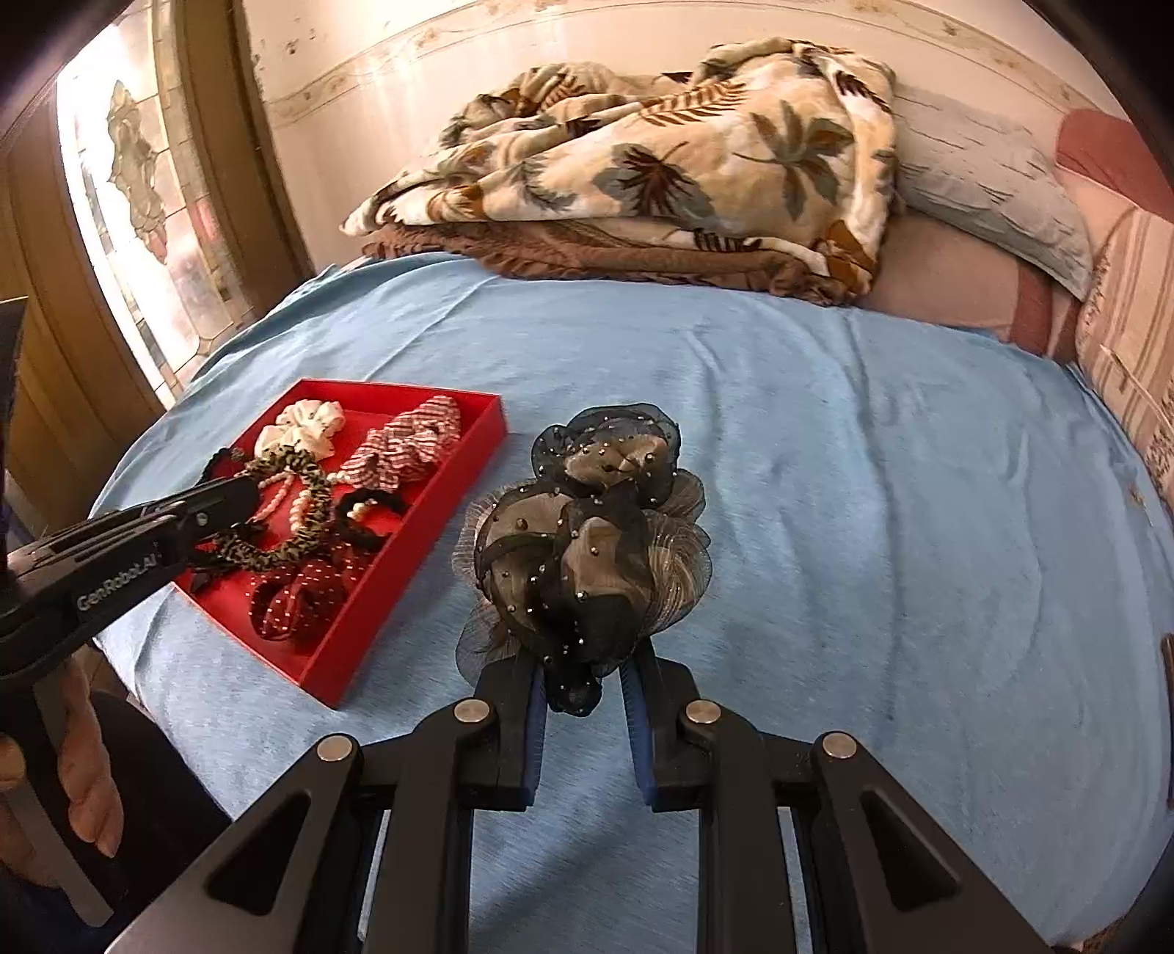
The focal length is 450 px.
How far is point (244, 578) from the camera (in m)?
0.26
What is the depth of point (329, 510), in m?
0.25
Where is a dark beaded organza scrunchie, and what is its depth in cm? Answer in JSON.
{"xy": [588, 558], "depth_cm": 8.9}
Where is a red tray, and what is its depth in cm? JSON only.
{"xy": [323, 667], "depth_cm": 18.6}
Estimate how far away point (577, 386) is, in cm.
37.0
